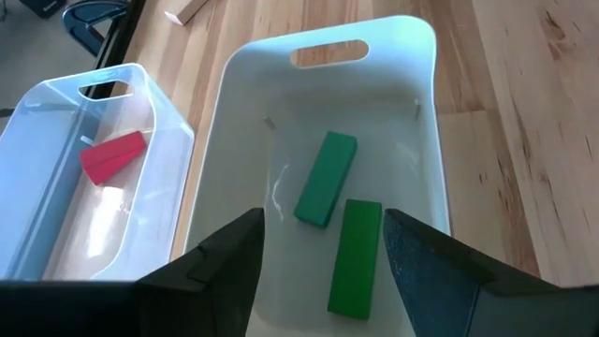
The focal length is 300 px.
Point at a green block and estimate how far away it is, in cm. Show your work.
Location: (350, 295)
Edge pixels: (348, 315), (362, 201)
Apparent size = sqrt((362 - 348)^2 + (315 - 201)^2) = 115 px
True size ≈ 7.5 cm
Distance = focal length * true size / apparent size = 300 * 7.5 / 115 = 19.6 cm
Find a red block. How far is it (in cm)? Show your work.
Location: (107, 157)
Edge pixels: (107, 141), (121, 169)
Apparent size = sqrt((121 - 107)^2 + (169 - 141)^2) = 31 px
True size ≈ 3.2 cm
Distance = focal length * true size / apparent size = 300 * 3.2 / 31 = 31.0 cm
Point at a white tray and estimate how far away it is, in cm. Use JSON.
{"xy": [362, 98], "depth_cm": 25.6}
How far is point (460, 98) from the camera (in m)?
0.242
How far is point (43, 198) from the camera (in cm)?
29.0
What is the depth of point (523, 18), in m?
0.256
